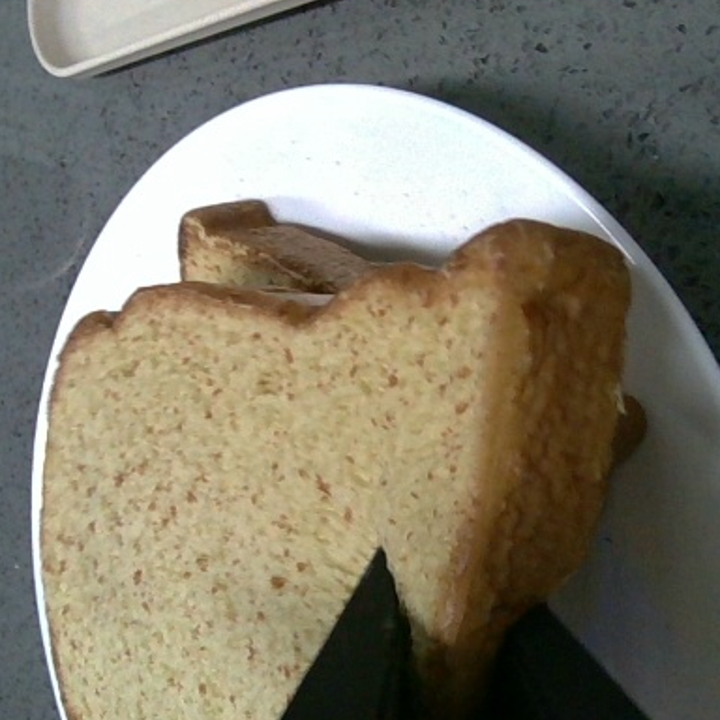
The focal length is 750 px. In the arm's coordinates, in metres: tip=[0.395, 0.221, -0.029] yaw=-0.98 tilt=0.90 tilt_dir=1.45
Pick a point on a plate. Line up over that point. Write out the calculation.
Plate: at (681, 602)
Where the gripper would land: (617, 521)
Error right in the picture ≈ 0.022 m
Error up in the picture ≈ -0.007 m
Picture right, in the arm's axes = (cos(yaw), sin(yaw)) = (cos(-0.98), sin(-0.98)) = (0.557, -0.830)
Picture up, in the arm's axes = (-sin(yaw), cos(yaw)) = (0.830, 0.557)
Move = error right × picture right + error up × picture up = 0.022 × (0.557, -0.830) + (-0.007) × (0.830, 0.557) = (0.006, -0.022) m
Target = tip + move = (0.395, 0.221) + (0.006, -0.022) = (0.401, 0.199) m
Distance to move = √(0.006² + (-0.022)²) = 0.023 m
Lined up already (within 0.02 m)? 0.023 ≥ 0.02, so no
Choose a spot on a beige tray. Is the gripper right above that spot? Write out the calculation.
Beige tray: at (111, 2)
Where the gripper would land: (617, 521)
Error right in the picture ≈ -0.181 m
Error up in the picture ≈ 0.164 m
Picture right, in the arm's axes = (cos(yaw), sin(yaw)) = (cos(-0.98), sin(-0.98)) = (0.557, -0.830)
Picture up, in the arm's axes = (-sin(yaw), cos(yaw)) = (0.830, 0.557)
Move = error right × picture right + error up × picture up = -0.181 × (0.557, -0.830) + 0.164 × (0.830, 0.557) = (0.035, 0.242) m
Target = tip + move = (0.395, 0.221) + (0.035, 0.242) = (0.430, 0.463) m
Distance to move = √(0.035² + 0.242²) = 0.245 m
Lined up (within 0.02 m)? 0.245 ≥ 0.02, so no
